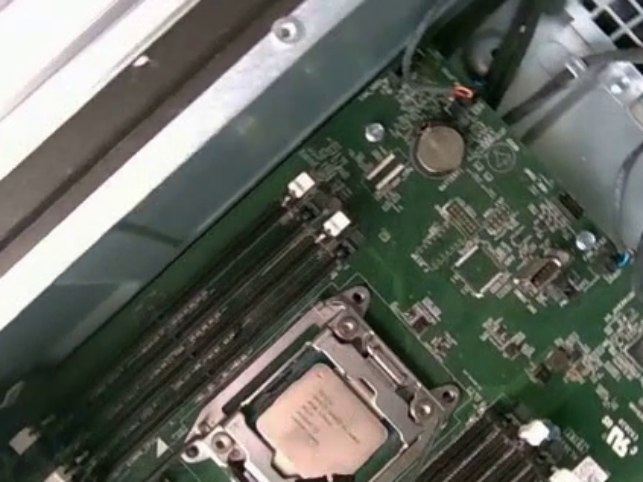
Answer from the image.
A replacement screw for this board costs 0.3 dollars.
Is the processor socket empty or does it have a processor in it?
The socket has a processor in it.
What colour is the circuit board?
The circuit board is green.
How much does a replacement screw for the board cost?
0.3 dollars
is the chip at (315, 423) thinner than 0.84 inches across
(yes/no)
No
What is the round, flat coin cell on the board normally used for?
Powering the clock and saved settings
